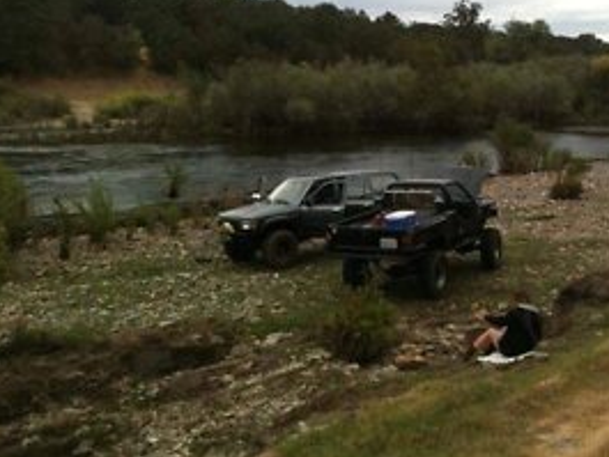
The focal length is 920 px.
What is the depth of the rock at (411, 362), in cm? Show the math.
Opposite edges: (393, 362), (428, 362)
Physical size ≈ 40.4 cm
Size in pixels = 428 - 393 = 35 px
Distance from the camera = focal length * physical size / size in pixels = 920 * 40.4 / 35 = 1061.9 cm
